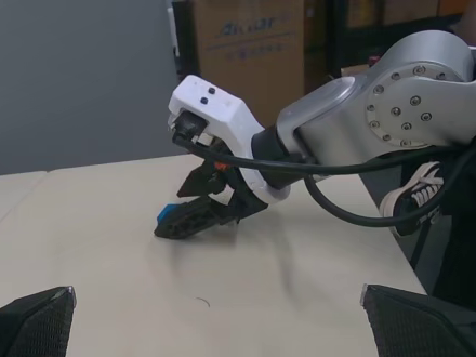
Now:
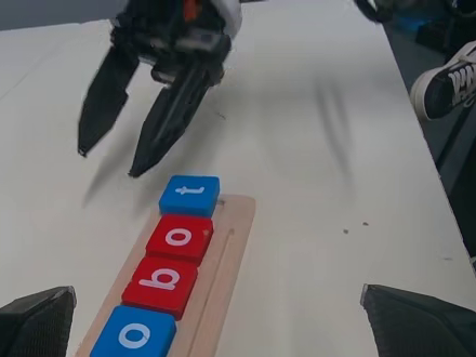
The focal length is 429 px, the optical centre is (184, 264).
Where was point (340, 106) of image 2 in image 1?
[329, 263]
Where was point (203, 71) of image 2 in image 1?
moved
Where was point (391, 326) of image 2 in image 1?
on the gripper
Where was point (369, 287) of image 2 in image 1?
on the gripper
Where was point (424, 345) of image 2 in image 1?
on the gripper
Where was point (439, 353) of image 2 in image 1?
on the gripper
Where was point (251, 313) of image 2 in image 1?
out of view
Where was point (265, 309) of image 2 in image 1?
out of view
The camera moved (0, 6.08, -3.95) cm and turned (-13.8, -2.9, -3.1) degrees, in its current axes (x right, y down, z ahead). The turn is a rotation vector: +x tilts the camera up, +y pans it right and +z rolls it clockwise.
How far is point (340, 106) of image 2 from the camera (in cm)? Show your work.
In image 1: (329, 263)
Lens distortion: small
Corrected for the turn = (329, 263) rotated by (13.8, 2.9, 3.1) degrees = (361, 166)
Shift in y = 166 − 106 = 60 px
Pixels from centre = 166 − 264 = -98 px
Depth = (focal length × move down − pixels from centre × move ahead) ÷ shift = (429 × 6.08 − (-98) × (-3.95)) ÷ 60 = (2608.32 − 387.1) ÷ 60 = 2221.22 ÷ 60 = 37.0 cm
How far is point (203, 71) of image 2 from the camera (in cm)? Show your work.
In image 1: it moved, so can't triangulate
Estimated depth ≈ 25.2 cm
